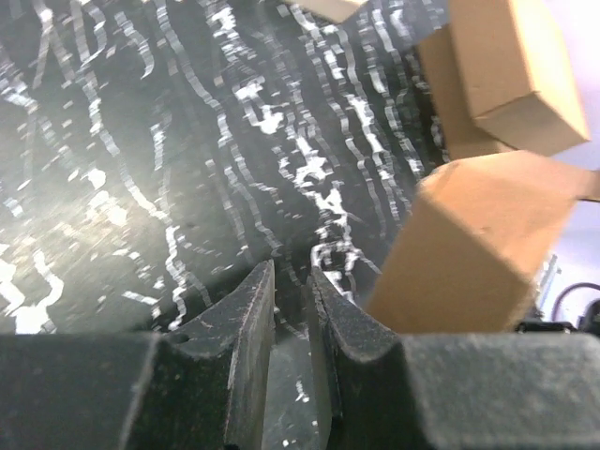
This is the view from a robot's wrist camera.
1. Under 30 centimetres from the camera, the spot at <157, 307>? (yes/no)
yes
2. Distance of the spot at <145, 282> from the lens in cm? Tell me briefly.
Estimated at 19.6 centimetres.
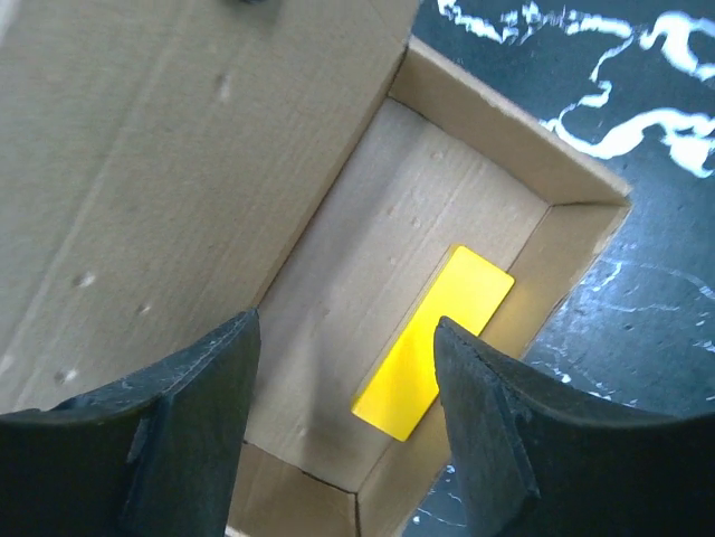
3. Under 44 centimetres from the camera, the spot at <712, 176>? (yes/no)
yes
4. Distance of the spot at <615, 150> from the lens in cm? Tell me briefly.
Estimated at 19.0 centimetres.
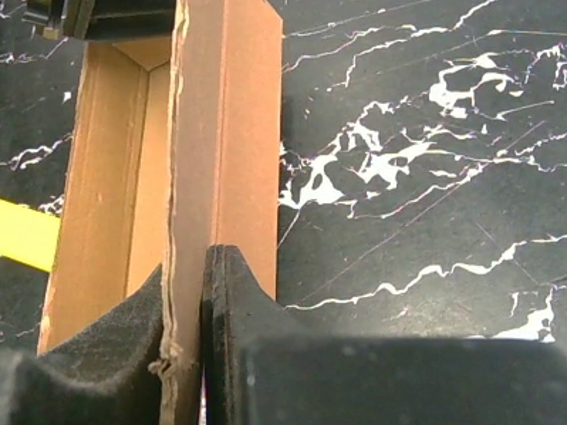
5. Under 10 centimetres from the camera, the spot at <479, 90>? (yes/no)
no
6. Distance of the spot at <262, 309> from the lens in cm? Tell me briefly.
Estimated at 9.6 centimetres.
